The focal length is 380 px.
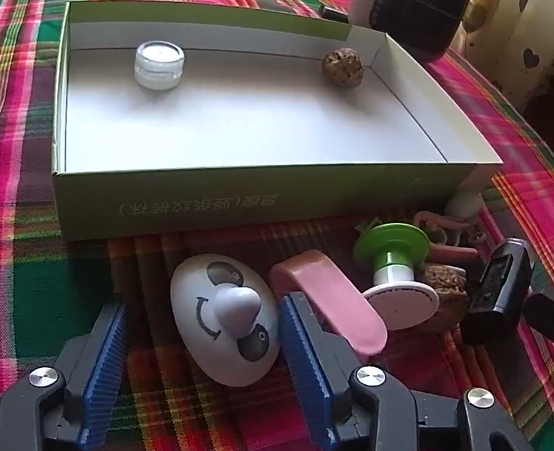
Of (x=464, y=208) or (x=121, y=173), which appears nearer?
(x=121, y=173)

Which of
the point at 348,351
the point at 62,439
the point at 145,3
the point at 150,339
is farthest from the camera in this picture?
the point at 145,3

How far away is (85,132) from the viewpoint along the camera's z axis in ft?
0.519

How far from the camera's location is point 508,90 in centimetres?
83.3

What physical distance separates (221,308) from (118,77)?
0.499 ft

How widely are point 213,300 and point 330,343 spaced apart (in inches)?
1.48

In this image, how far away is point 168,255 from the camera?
0.459 feet

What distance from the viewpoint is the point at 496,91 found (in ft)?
1.426

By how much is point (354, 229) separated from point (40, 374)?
0.478 ft

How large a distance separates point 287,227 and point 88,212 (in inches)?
3.32

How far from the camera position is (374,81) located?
0.286 meters

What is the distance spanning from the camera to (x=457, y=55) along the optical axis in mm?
470

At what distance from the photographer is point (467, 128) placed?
22.9 cm

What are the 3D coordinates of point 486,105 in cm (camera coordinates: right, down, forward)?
(24.3, -12.7, 37.4)

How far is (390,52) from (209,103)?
0.167 metres

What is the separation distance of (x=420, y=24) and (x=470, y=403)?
35.6 centimetres

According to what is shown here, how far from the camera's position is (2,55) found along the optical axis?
17.6cm

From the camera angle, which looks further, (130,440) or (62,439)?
(130,440)

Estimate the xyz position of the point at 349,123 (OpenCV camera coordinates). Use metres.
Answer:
(0.047, -0.063, 0.234)

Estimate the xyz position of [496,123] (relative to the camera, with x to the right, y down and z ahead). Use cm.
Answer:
(23.8, -10.1, 35.2)

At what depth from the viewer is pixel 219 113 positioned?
19.8 centimetres

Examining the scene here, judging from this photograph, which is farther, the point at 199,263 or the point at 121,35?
the point at 121,35

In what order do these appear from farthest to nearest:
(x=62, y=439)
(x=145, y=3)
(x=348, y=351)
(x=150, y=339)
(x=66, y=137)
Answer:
1. (x=145, y=3)
2. (x=66, y=137)
3. (x=150, y=339)
4. (x=348, y=351)
5. (x=62, y=439)
